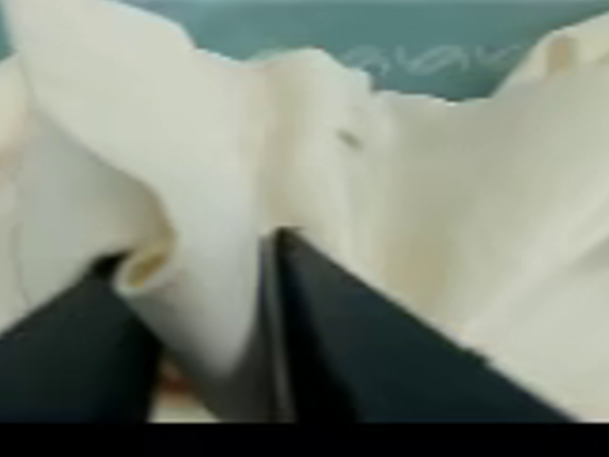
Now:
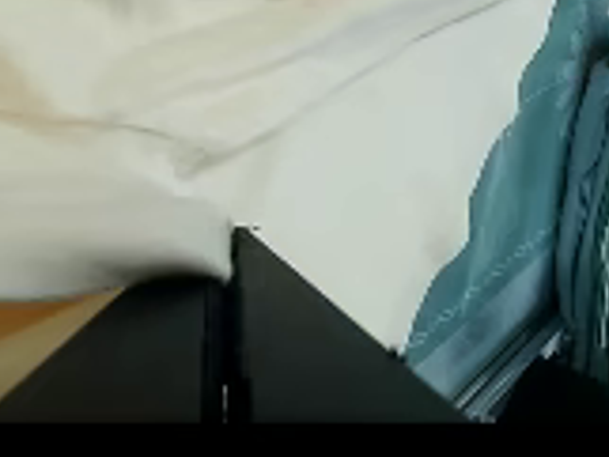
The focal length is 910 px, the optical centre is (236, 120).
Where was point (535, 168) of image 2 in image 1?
out of view
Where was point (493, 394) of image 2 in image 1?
out of view
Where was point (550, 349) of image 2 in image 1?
out of view
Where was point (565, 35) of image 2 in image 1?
out of view
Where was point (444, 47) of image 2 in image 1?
out of view
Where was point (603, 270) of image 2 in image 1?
out of view
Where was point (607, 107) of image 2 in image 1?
out of view
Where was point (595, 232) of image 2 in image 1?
out of view
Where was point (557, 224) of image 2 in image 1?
out of view
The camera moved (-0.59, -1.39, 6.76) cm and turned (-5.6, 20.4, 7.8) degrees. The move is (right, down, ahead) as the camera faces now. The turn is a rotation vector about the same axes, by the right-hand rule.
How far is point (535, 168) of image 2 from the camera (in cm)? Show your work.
Same point in image 1: out of view, so can't triangulate
Depth by eye ≈ 57.5 cm
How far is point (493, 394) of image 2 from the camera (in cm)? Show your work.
Same point in image 1: out of view, so can't triangulate
Depth by eye ≈ 57.7 cm
